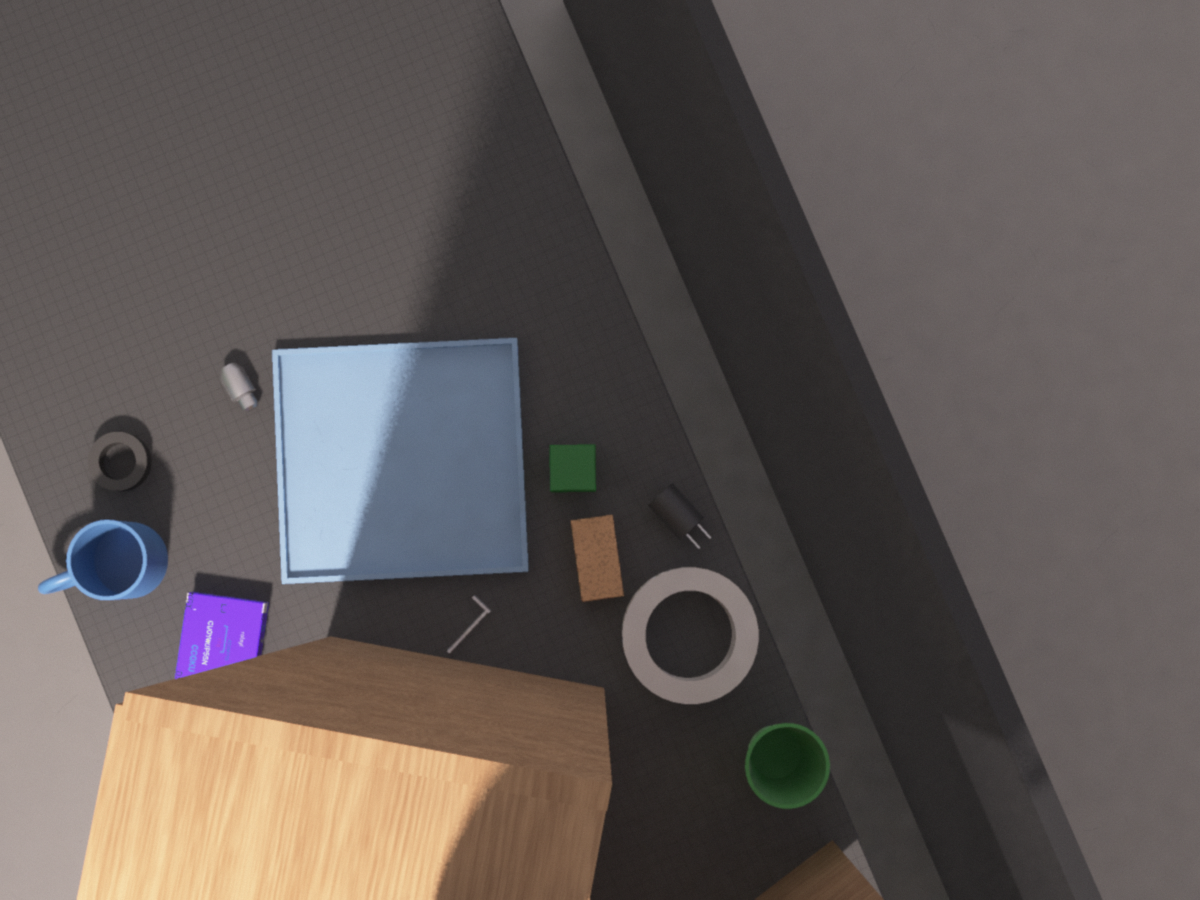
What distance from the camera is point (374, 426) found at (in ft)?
5.65

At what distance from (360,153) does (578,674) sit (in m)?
0.49

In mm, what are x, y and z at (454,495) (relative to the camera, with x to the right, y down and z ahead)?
(-125, 39, 1719)

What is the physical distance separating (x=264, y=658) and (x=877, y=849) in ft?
4.54

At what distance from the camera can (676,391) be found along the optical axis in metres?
2.57

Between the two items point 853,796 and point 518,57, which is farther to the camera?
point 853,796

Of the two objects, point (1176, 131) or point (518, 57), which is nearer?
point (518, 57)

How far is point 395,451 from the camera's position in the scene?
1721 millimetres

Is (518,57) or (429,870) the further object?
(518,57)

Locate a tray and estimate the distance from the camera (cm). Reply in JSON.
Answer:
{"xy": [400, 460], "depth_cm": 172.1}

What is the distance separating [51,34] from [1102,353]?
1422mm

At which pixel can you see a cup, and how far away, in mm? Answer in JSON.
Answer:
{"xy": [787, 765], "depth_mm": 1706}

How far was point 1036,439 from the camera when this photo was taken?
2568 mm

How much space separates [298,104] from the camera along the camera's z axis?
1.74m

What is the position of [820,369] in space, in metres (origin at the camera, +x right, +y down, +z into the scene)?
(0.193, -0.071, 1.747)

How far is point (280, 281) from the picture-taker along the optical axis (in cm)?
173.2

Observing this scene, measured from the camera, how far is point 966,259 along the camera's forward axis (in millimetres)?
2581

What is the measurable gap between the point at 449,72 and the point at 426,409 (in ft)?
0.97

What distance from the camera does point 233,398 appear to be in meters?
1.71
